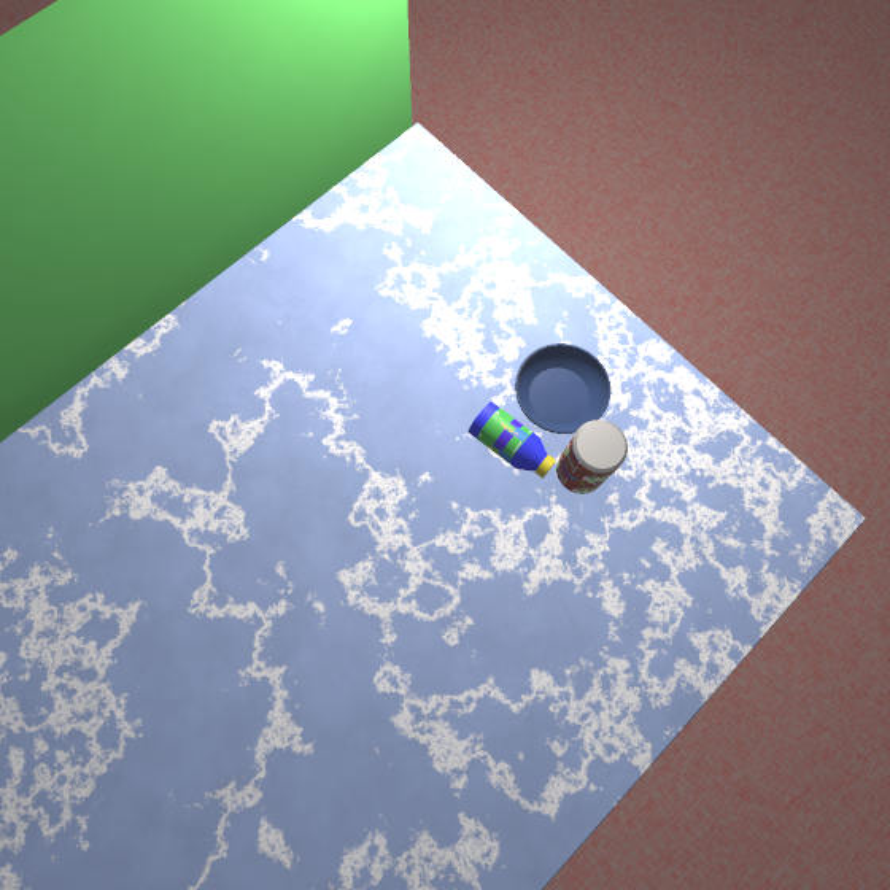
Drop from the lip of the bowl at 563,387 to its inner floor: 3.2 centimeters
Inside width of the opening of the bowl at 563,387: 12.4 centimeters
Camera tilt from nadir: 17 degrees
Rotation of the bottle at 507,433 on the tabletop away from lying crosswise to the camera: 39 degrees
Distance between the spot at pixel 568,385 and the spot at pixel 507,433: 13.4 centimeters
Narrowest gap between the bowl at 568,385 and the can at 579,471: 1.2 centimeters
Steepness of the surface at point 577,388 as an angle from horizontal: 1 degree
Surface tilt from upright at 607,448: 90 degrees
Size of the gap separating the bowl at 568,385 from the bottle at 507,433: 1.1 centimeters
